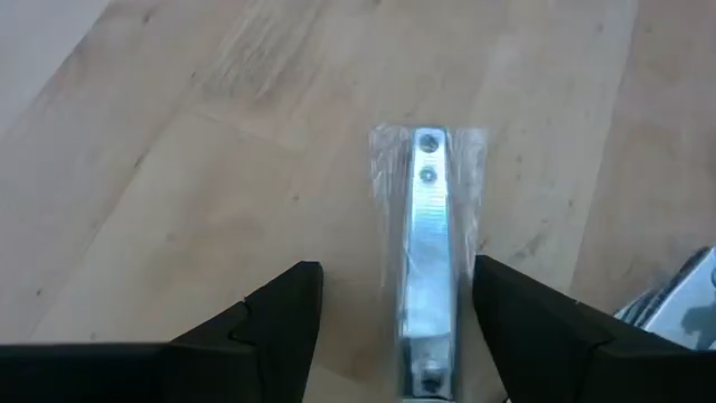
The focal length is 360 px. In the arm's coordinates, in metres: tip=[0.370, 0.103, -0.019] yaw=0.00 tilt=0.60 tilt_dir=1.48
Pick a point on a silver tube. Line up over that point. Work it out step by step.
Silver tube: pixel (426, 258)
Going straight down, the gripper lands at: (394, 268)
Error right in the picture ≈ 0.007 m
Error up in the picture ≈ 0.001 m
Picture right, in the arm's axes = (cos(yaw), sin(yaw)) = (cos(0.00), sin(0.00)) = (1.000, 0.000)
Picture up, in the arm's axes = (-sin(yaw), cos(yaw)) = (0.000, 1.000)
Move = error right · picture right + error up · picture up = 0.007 · (1.000, 0.000) + 0.001 · (0.000, 1.000) = (0.007, 0.001) m
Target = tip + move = (0.370, 0.103) + (0.007, 0.001) = (0.377, 0.104) m
Length of the move = √(0.007² + 0.001²) = 0.007 m
Lined up to begin with (within 0.02 m)? 0.007 < 0.02, so yes
